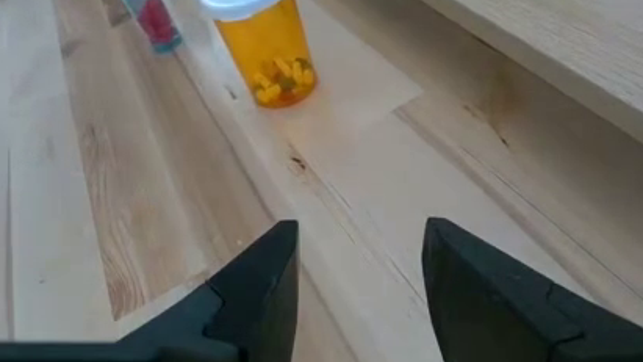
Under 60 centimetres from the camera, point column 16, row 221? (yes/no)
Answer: yes
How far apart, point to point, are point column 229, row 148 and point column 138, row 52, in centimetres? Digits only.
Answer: 14
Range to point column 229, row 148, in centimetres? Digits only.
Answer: 27
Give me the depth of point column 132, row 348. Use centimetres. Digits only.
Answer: 4
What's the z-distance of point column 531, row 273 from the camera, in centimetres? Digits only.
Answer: 8
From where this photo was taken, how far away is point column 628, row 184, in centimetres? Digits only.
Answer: 20
